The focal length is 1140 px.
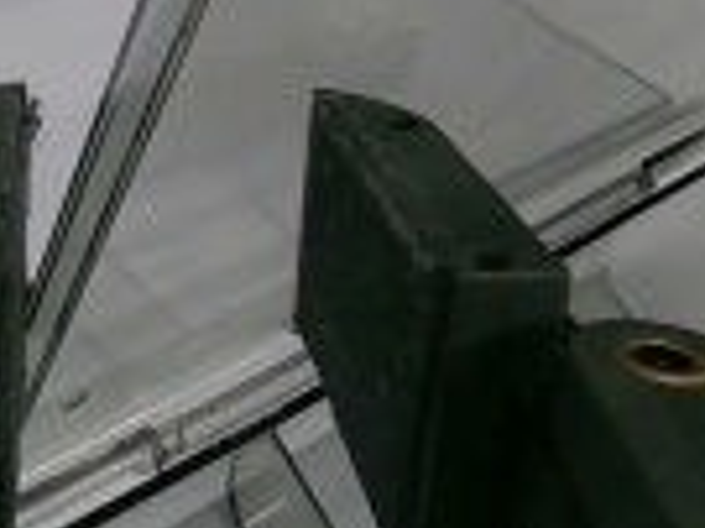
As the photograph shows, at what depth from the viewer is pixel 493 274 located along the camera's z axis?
80mm

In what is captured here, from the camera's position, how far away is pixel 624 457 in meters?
0.069

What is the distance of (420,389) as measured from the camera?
0.082 meters

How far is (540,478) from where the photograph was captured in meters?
0.083

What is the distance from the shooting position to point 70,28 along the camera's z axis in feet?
0.774

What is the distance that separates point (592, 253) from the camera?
0.284m

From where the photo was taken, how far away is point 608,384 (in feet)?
0.243

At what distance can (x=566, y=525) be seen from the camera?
0.079 meters

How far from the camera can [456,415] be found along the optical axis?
0.082 meters
